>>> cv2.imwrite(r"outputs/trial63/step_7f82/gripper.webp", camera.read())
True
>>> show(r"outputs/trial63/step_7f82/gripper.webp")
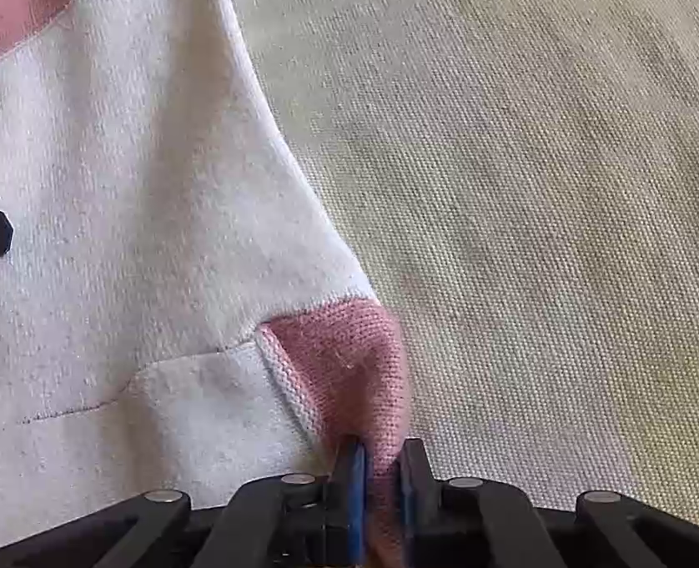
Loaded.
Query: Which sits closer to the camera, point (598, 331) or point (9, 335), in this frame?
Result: point (598, 331)
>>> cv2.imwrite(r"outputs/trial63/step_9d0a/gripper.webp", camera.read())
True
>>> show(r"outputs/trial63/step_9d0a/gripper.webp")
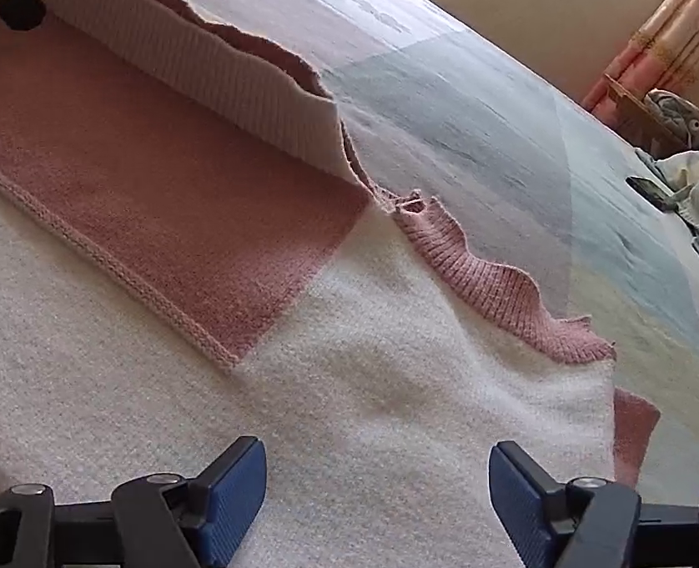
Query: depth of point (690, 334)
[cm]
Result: 49 centimeters
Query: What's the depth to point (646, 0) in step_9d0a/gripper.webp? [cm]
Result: 199 centimeters
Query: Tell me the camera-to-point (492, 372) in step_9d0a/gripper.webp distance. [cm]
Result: 25 centimeters
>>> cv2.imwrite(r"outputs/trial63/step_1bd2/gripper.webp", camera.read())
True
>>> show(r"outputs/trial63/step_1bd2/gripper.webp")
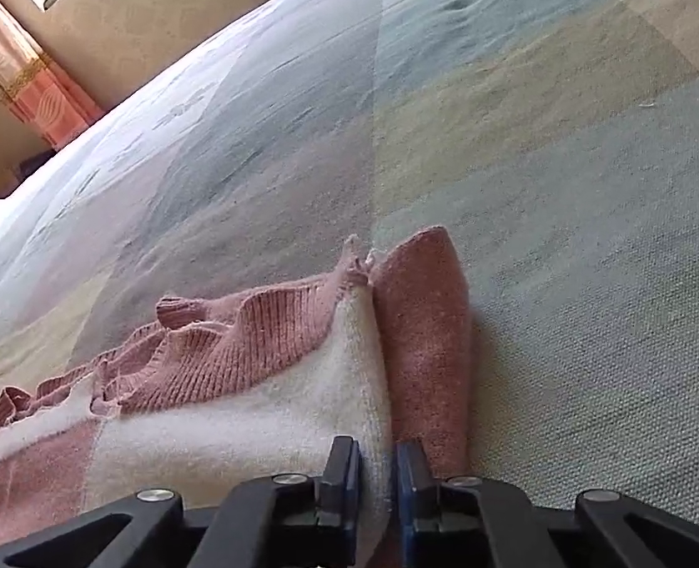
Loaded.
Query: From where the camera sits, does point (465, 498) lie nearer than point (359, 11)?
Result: yes
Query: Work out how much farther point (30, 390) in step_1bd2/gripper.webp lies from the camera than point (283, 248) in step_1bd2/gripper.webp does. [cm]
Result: 8 centimeters
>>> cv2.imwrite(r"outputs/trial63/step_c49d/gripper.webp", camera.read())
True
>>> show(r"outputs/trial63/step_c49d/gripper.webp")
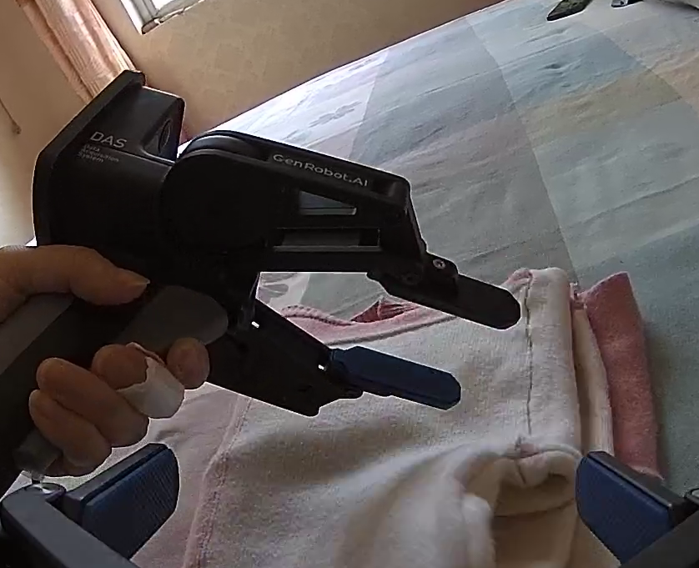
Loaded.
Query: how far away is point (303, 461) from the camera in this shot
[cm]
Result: 31 centimeters
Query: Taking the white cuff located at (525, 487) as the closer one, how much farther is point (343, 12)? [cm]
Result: 229 centimeters
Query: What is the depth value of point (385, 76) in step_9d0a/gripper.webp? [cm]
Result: 56 centimeters
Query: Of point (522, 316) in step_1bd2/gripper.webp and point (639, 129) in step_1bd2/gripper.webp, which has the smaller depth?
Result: point (522, 316) in step_1bd2/gripper.webp
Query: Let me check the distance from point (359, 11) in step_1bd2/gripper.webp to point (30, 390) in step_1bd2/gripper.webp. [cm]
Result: 50 centimeters
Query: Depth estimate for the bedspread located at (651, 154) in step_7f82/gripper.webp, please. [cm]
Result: 18 centimeters
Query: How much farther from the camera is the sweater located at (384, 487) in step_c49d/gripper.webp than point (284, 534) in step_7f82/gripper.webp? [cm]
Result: 18 centimeters
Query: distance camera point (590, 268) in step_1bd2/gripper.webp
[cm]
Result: 20 centimeters
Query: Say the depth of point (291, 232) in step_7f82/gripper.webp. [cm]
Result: 19 centimeters
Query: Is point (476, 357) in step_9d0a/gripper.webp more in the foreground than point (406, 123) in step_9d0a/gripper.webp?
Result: yes
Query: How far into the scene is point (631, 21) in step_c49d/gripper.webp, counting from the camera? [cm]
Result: 85 centimeters
